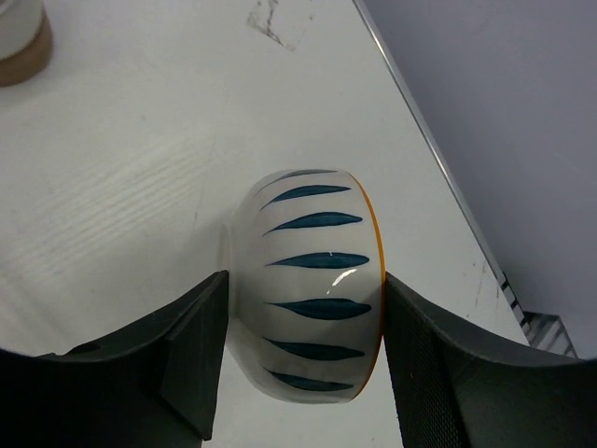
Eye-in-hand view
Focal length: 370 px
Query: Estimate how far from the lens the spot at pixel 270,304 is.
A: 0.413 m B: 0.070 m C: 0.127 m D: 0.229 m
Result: C
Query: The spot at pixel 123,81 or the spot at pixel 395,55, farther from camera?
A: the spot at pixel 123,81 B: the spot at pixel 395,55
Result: B
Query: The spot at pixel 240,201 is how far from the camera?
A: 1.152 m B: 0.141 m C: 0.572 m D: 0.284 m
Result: D
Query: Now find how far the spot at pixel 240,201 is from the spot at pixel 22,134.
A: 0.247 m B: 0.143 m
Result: B
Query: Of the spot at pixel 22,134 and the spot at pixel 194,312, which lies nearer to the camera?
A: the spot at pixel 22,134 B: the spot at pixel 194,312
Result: B
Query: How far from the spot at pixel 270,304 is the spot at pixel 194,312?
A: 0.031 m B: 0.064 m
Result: A
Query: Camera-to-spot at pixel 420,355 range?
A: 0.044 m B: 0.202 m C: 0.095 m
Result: C
